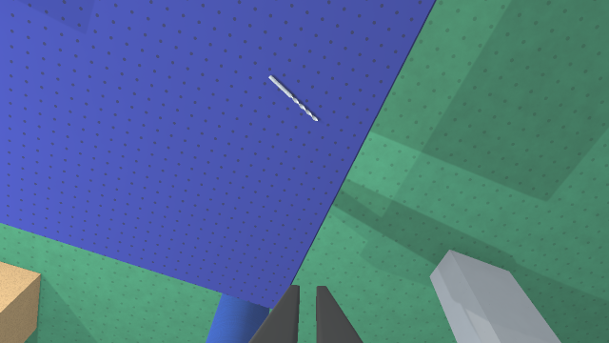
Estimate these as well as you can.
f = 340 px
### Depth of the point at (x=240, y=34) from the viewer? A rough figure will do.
Approximately 29 centimeters.

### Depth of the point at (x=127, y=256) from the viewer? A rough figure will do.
Approximately 40 centimeters.

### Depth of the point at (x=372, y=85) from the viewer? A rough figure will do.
Approximately 30 centimeters.

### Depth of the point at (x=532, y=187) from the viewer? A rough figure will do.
Approximately 120 centimeters.

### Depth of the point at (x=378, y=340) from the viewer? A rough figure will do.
Approximately 155 centimeters.

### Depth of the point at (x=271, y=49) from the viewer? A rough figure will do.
Approximately 29 centimeters.

